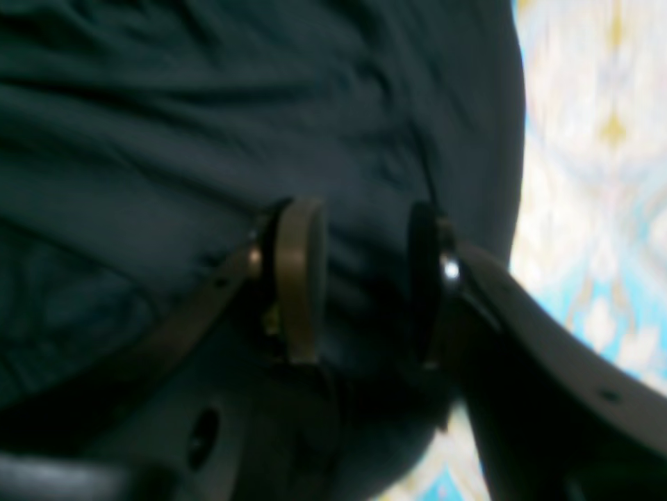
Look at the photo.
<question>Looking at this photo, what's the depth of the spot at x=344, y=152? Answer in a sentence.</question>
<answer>Seen from the camera, the spot at x=344, y=152 lies at a depth of 159 mm.</answer>
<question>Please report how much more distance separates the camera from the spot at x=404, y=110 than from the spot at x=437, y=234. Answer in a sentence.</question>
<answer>The spot at x=404, y=110 is farther from the camera than the spot at x=437, y=234 by 64 mm.</answer>
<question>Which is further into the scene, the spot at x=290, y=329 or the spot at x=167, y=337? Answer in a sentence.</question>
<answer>Between the spot at x=167, y=337 and the spot at x=290, y=329, the one that lies farther from the camera is the spot at x=290, y=329.</answer>
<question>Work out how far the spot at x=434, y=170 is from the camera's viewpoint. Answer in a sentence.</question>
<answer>The distance from the camera to the spot at x=434, y=170 is 154 mm.</answer>
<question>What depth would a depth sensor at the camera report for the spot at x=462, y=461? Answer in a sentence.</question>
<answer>The spot at x=462, y=461 is at a depth of 164 mm.</answer>
